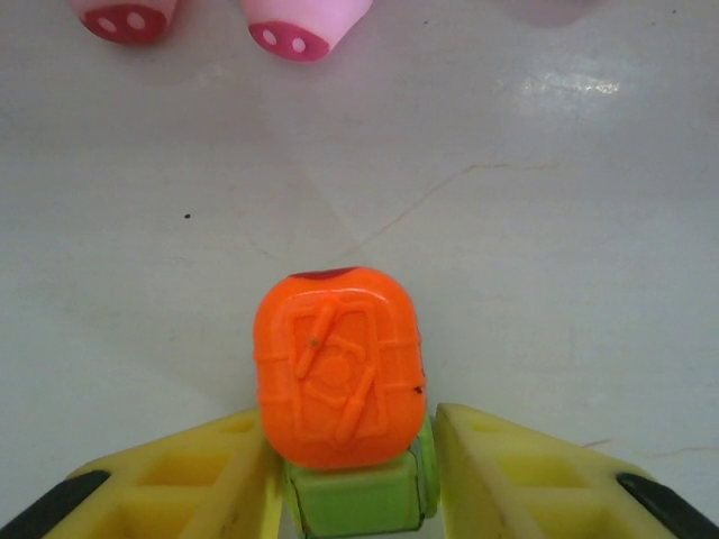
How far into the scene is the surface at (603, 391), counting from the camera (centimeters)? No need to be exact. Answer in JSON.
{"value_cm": 9}

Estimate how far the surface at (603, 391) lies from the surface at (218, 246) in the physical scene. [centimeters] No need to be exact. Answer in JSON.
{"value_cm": 9}

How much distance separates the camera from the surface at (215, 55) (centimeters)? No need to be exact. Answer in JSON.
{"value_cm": 11}

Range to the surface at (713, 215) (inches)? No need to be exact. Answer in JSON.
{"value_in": 4}

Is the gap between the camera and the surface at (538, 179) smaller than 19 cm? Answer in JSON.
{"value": true}

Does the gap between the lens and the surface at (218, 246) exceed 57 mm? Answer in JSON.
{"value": true}

